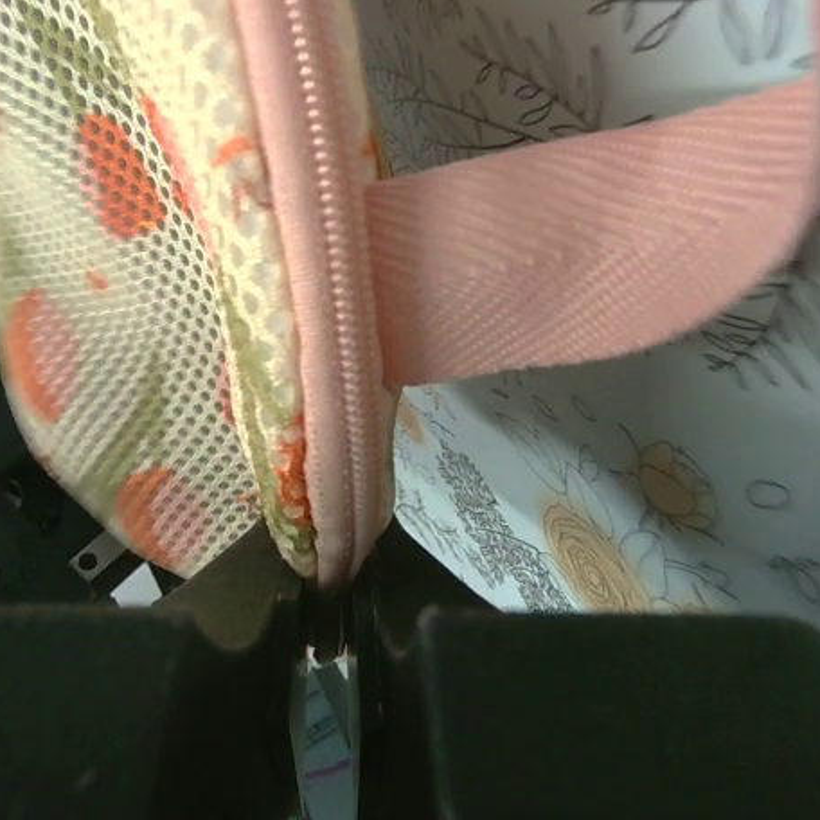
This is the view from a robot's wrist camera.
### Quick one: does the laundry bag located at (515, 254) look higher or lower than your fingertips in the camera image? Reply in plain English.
The laundry bag located at (515, 254) is higher in the camera image.

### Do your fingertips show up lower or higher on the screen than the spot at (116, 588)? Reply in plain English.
The fingertips are higher in the image.

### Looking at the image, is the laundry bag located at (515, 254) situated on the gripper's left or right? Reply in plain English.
The laundry bag located at (515, 254)? right.

